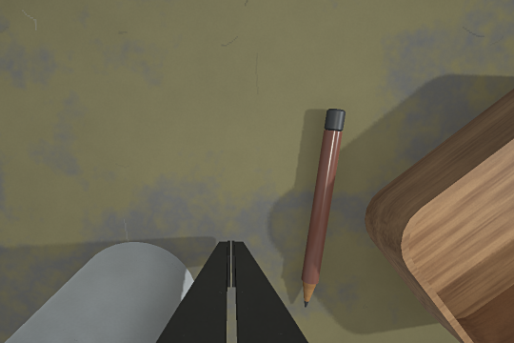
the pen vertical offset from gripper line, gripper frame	up 2.8 centimeters
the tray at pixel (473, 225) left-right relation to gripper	right
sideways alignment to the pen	right 4.6 centimeters
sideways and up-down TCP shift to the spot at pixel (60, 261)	left 9.2 centimeters and down 0.7 centimeters
